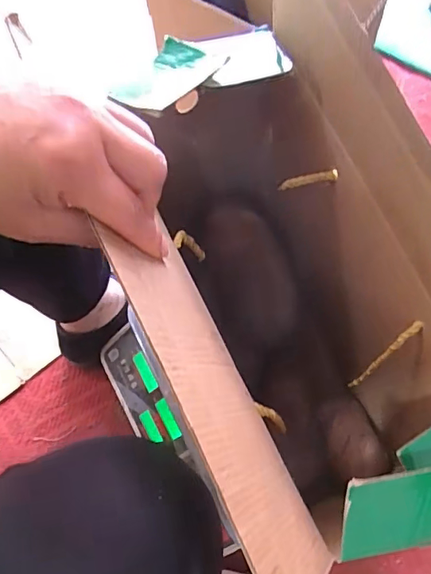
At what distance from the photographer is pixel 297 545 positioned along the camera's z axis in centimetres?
21.8

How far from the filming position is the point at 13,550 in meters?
0.219

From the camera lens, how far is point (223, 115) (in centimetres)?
46.6

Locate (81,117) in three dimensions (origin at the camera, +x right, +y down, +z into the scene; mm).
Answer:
(-56, -66, 223)

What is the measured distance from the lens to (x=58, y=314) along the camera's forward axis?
53.6cm

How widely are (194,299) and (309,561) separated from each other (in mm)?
169

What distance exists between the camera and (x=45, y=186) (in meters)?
0.222

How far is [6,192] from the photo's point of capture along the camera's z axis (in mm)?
223

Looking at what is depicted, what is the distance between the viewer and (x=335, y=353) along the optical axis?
506 millimetres

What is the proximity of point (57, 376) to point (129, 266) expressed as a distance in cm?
50.2

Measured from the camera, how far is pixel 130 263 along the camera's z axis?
0.812 ft

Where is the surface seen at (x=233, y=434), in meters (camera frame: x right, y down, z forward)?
(0.010, 0.078, 0.229)

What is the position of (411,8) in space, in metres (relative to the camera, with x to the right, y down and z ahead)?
(0.355, -0.473, 0.958)

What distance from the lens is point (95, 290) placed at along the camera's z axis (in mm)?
515
